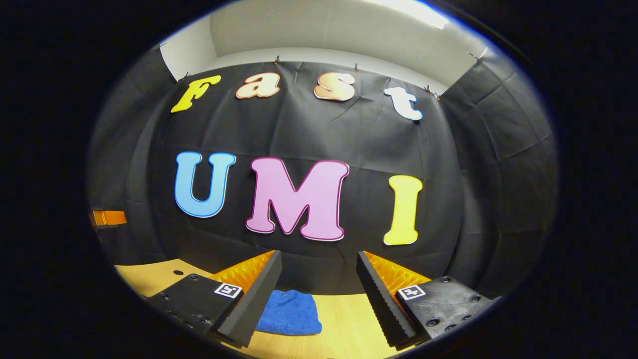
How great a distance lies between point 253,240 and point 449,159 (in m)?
0.97

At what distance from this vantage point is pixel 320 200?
51.4 centimetres

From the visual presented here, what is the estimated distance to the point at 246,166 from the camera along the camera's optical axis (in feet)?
1.74

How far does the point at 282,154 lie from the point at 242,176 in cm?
17.1

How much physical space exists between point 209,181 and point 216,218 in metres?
0.16

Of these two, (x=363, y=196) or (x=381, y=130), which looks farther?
(x=381, y=130)

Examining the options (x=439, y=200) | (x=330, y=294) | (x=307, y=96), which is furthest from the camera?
(x=307, y=96)

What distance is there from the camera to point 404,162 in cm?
57.6

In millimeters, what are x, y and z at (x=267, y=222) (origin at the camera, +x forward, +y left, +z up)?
(499, 177, -146)

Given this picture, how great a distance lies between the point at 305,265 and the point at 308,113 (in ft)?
2.15

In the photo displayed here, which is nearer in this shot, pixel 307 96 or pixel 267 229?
pixel 267 229

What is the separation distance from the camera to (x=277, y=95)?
60.3cm

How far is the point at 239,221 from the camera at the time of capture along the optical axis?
499 mm

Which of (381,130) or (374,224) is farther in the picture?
(381,130)

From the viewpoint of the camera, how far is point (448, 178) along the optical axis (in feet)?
1.90

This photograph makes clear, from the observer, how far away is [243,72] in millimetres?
614

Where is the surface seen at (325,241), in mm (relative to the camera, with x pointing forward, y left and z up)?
(498, -17, -218)

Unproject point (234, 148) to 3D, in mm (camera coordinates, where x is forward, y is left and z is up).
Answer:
(541, 338, 154)

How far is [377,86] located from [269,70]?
0.62 meters

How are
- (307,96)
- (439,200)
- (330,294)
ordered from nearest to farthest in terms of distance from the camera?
(330,294) < (439,200) < (307,96)

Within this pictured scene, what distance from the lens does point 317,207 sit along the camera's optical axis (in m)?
0.51

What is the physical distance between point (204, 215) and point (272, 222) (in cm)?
29.0

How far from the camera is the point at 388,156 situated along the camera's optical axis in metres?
0.57
